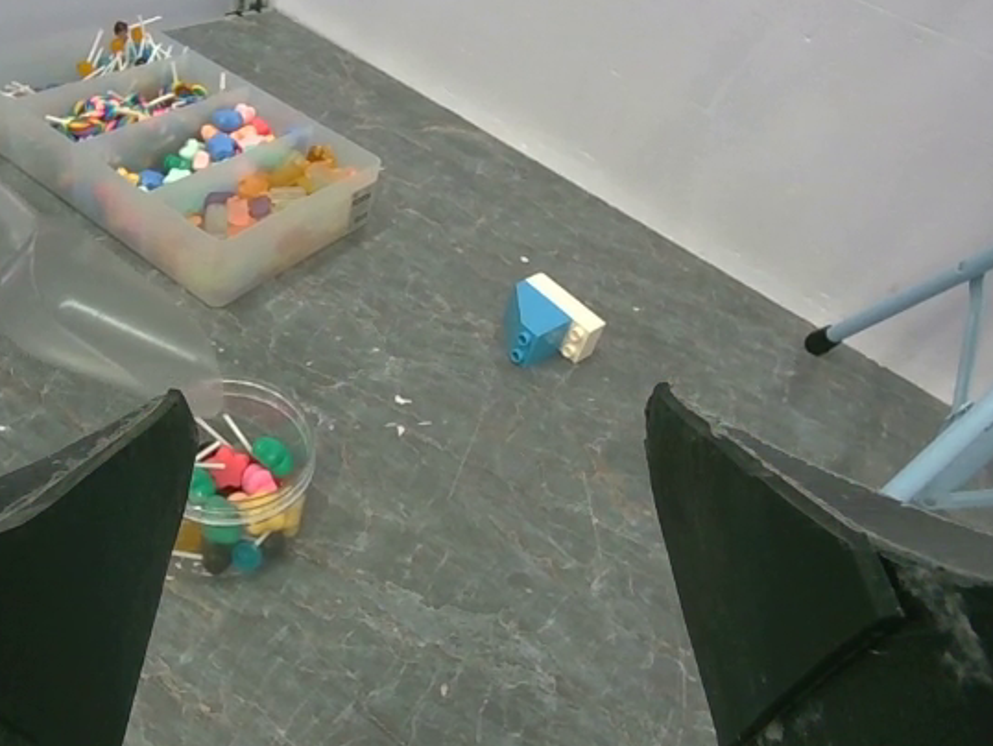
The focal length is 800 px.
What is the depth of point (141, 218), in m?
0.531
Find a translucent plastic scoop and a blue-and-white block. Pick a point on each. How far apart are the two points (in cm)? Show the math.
Translucent plastic scoop: at (80, 307), depth ≈ 32.5 cm
Blue-and-white block: at (552, 325), depth ≈ 54.7 cm
Offset in the image plane ≈ 22.8 cm
Depth offset = 54.7 − 32.5 = 22.2 cm
Total distance = √(offset in the image plane² + depth offset²) = √(22.8² + 22.2²) = 31.8 cm
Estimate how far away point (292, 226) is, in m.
0.550
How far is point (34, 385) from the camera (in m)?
0.452
